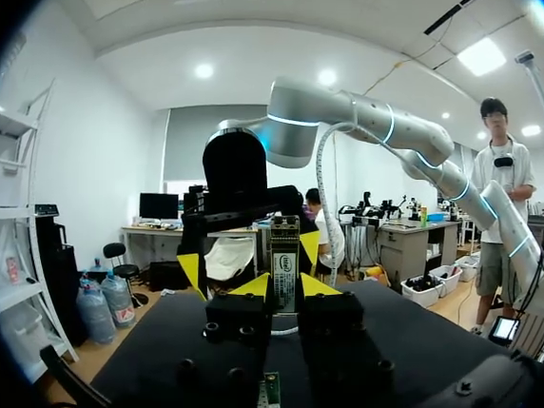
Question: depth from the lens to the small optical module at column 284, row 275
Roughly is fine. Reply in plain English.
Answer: The small optical module at column 284, row 275 appears at a camera distance of 0.10 m.

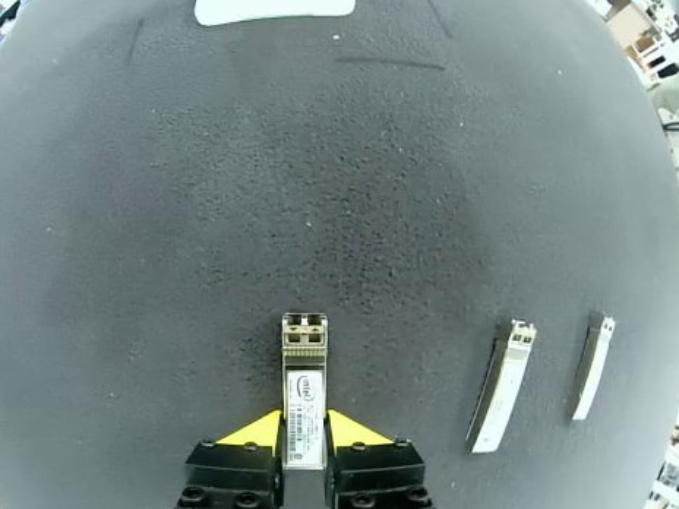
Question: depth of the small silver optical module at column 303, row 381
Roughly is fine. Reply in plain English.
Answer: The small silver optical module at column 303, row 381 appears at a camera distance of 0.09 m.

